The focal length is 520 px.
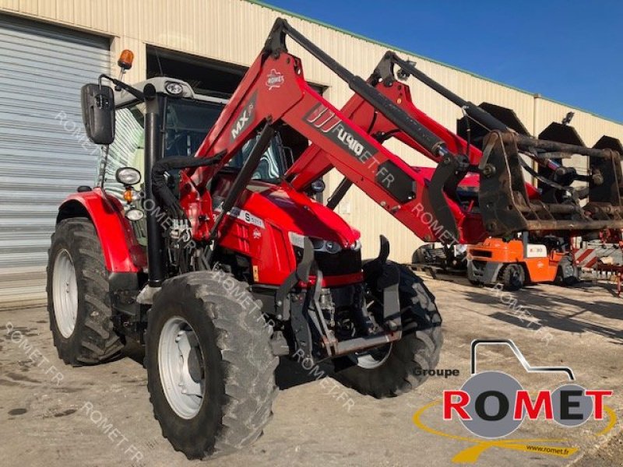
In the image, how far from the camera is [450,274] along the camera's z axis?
452 inches

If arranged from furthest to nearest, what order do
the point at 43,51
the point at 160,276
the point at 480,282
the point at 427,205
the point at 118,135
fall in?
the point at 480,282, the point at 43,51, the point at 118,135, the point at 160,276, the point at 427,205

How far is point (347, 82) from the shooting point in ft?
9.87

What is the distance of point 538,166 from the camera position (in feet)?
10.3

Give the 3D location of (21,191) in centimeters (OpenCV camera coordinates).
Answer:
(-432, -63, 771)

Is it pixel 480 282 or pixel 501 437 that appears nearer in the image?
pixel 501 437

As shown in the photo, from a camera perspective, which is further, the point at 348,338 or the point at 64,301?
the point at 64,301

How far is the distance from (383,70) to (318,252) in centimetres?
146

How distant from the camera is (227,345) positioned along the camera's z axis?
278cm

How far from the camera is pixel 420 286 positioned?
153 inches

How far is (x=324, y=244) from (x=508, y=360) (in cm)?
276

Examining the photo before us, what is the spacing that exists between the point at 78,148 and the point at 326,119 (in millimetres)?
6540

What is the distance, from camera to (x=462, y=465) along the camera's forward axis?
9.87 feet

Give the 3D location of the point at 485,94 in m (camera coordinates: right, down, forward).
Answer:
(5.09, -4.06, 15.13)

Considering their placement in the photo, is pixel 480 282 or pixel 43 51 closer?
pixel 43 51

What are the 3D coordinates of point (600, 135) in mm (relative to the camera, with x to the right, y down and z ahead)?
(11937, -4076, 21422)

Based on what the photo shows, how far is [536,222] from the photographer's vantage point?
7.50 ft

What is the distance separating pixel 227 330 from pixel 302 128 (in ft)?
4.11

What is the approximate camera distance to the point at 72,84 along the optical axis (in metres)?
8.11

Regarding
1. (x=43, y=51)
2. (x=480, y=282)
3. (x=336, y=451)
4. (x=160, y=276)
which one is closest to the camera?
(x=336, y=451)

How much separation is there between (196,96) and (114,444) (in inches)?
104

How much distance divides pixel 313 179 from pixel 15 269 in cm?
585

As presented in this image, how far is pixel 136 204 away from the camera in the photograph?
4344mm
